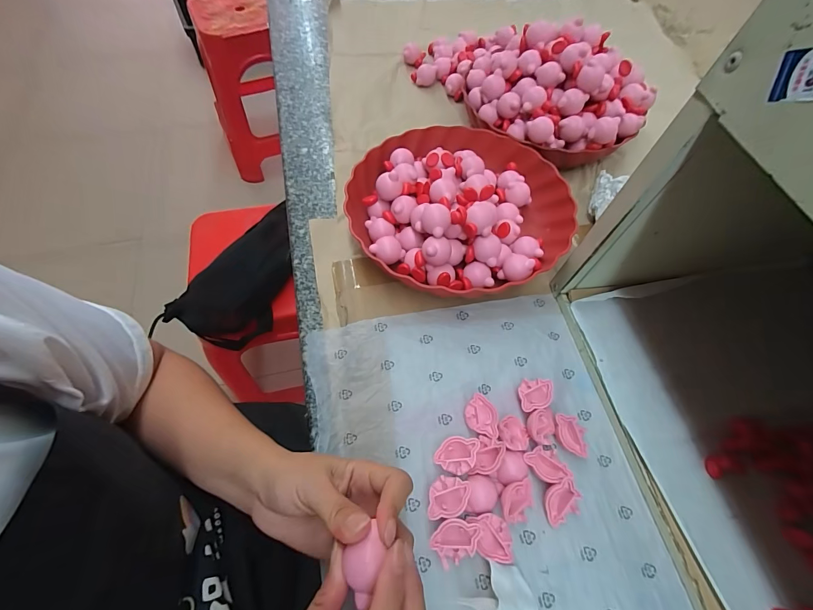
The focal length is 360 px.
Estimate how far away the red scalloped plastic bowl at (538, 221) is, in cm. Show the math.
Edge pixels: (343, 210), (577, 210)
True size ≈ 25.8 cm
Apparent size = 577 − 343 = 234 px
Depth = focal length × true size ÷ apparent size = 360 × 25.8 ÷ 234 = 39.7 cm
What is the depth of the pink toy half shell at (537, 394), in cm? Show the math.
Edge pixels: (517, 394), (553, 394)
True size ≈ 3.2 cm
Apparent size = 553 − 517 = 36 px
Depth = focal length × true size ÷ apparent size = 360 × 3.2 ÷ 36 = 32.0 cm
